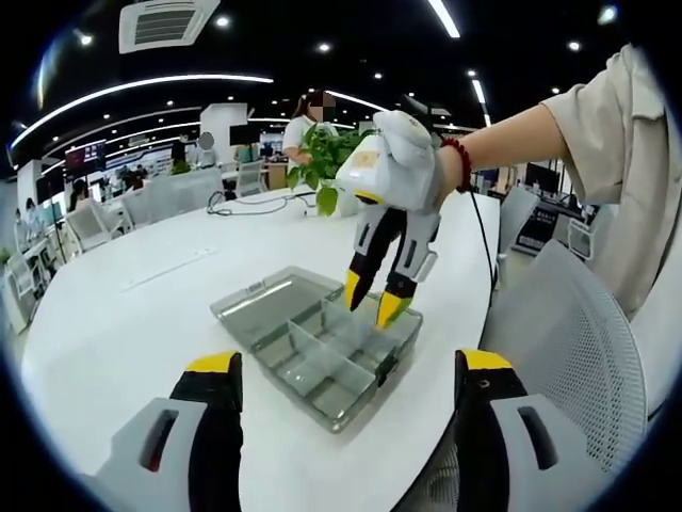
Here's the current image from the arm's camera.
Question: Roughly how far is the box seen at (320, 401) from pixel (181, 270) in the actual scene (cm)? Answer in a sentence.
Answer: My estimate is 41.6 centimetres.

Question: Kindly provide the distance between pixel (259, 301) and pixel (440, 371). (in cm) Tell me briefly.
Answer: 25.1 centimetres

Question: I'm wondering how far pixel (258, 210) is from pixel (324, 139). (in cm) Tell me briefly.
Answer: 37.7 centimetres or so.

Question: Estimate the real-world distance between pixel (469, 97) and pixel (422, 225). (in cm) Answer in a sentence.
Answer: It's about 572.4 centimetres.

